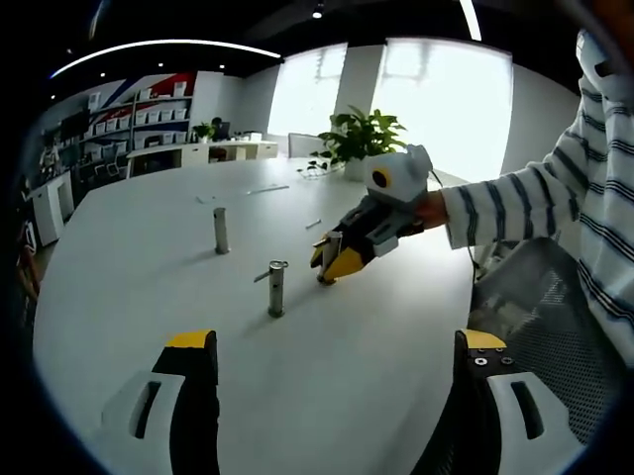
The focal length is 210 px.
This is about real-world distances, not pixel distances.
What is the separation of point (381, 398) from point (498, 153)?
2.63 m

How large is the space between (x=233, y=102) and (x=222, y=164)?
199.49 inches

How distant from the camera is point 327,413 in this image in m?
0.12

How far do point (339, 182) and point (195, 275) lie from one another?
707 millimetres

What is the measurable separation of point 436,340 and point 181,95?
552.5 cm

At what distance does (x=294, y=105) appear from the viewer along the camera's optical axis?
3301mm

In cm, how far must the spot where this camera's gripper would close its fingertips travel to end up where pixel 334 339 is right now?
8.5

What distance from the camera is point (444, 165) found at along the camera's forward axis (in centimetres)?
212.8

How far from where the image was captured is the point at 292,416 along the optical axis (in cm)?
11.6

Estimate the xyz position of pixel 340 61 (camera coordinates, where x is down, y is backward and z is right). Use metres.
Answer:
(-2.958, -2.495, 0.132)

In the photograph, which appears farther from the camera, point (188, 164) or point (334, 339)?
point (188, 164)

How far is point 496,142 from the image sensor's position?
5.325ft

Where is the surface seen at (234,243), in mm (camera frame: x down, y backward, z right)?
(3, -308, -155)

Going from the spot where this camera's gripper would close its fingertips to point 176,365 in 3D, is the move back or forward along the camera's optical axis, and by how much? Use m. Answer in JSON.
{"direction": "back", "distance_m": 0.059}

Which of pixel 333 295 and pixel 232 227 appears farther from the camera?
pixel 232 227

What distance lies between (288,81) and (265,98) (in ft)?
2.50

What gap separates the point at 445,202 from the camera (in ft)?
0.88

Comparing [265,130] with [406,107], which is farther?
[265,130]

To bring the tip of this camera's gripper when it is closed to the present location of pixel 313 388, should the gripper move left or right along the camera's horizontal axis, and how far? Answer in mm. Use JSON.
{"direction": "left", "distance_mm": 19}

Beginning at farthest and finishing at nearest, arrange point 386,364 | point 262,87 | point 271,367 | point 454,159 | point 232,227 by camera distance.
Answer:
1. point 262,87
2. point 454,159
3. point 232,227
4. point 386,364
5. point 271,367

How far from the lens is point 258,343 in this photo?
0.557ft

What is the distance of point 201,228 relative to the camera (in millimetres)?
332

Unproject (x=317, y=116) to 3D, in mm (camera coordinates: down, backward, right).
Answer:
(-2120, -3077, -247)

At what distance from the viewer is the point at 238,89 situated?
4067mm

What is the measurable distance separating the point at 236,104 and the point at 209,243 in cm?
587.6

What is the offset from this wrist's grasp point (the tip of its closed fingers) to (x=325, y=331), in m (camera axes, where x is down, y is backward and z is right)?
(0.032, -0.084, -0.010)

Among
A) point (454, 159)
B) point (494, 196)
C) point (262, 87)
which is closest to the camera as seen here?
point (494, 196)
